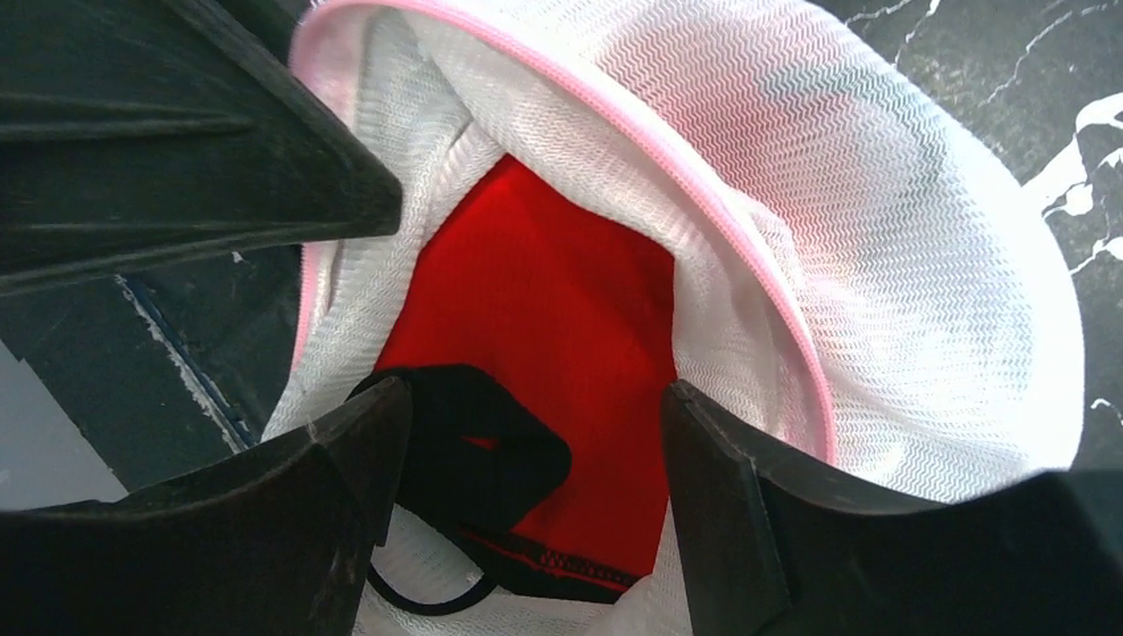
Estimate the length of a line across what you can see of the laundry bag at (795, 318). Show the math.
Physical size ≈ 17.7 cm
Edges: (301, 318), (1078, 318)
Apparent size = 1078 - 301 = 777 px
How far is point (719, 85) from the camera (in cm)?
12.9
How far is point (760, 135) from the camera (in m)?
0.131
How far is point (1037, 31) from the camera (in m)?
0.158
